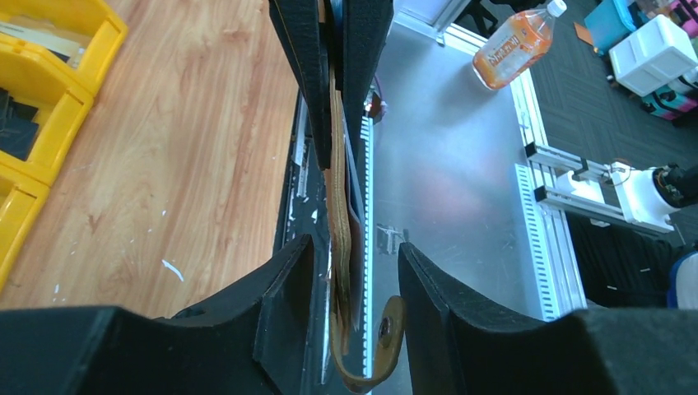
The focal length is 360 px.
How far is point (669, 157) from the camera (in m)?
3.17
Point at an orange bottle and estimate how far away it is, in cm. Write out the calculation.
Position in the image: (517, 45)
Endpoints: (506, 21), (537, 59)
Apparent span = sqrt((537 - 506)^2 + (59 - 21)^2) = 49 px
Actual span ≈ 10.1 cm
Depth = focal length * actual span / apparent span = 360 * 10.1 / 49 = 74.2 cm
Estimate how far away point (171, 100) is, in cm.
48.6
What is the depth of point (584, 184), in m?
0.82
